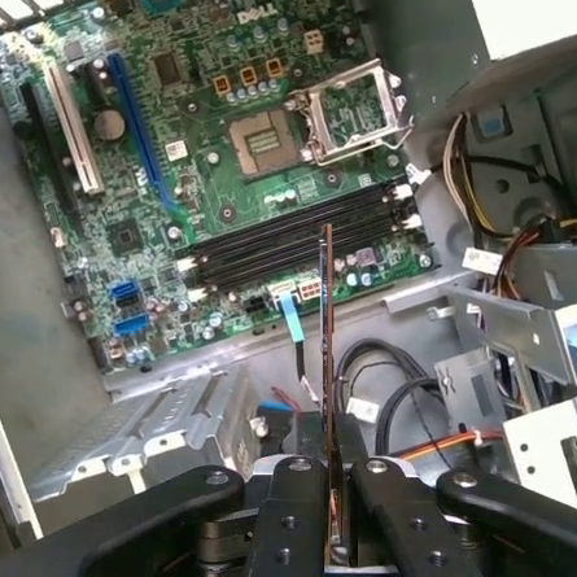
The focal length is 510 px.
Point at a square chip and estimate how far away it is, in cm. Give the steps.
Location: (262, 139)
Opposite edges: (236, 153), (292, 134)
Size in pixels = √((292 − 236)² + (153 − 134)²) = 59 px
Actual size ≈ 4.0 cm
Depth = focal length × actual size / size in pixels = 510 × 4.0 / 59 = 34.6 cm
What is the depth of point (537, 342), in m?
0.237
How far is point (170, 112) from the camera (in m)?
0.347
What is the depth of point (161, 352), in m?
0.355
